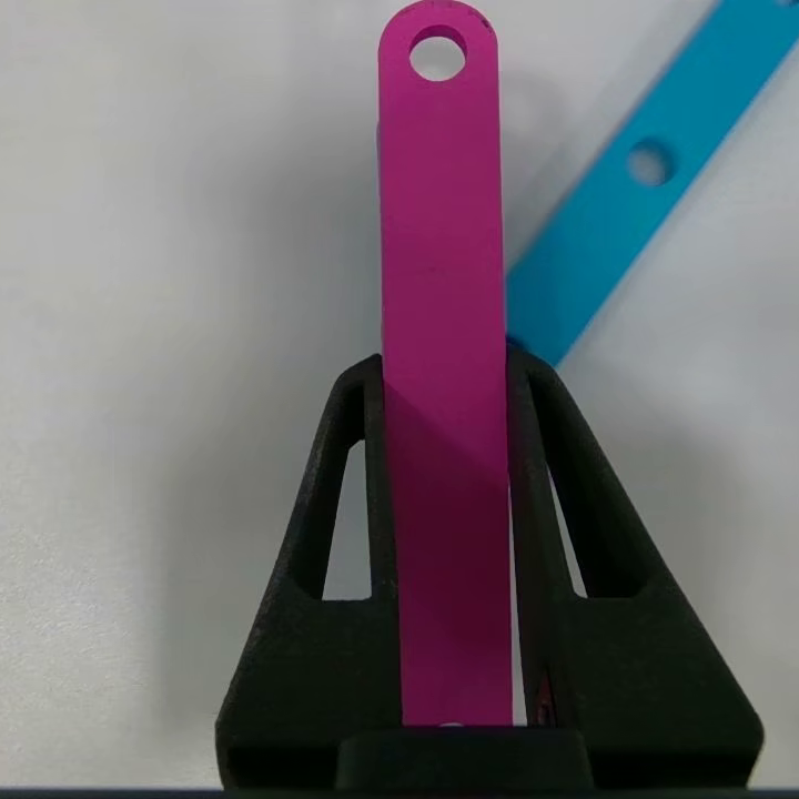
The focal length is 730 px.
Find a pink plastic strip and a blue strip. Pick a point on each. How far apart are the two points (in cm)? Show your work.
Pink plastic strip: pixel (437, 134), depth ≈ 11.6 cm
Blue strip: pixel (580, 256), depth ≈ 14.2 cm
Gap across the image ≈ 3.3 cm
Depth gap = 14.2 - 11.6 = 2.6 cm
Total distance = sqrt(gap across the image^2 + depth gap^2) = sqrt(3.3^2 + 2.6^2) = 4.2 cm
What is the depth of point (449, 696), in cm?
12.3
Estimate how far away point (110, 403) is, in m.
0.137
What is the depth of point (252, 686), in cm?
7.6
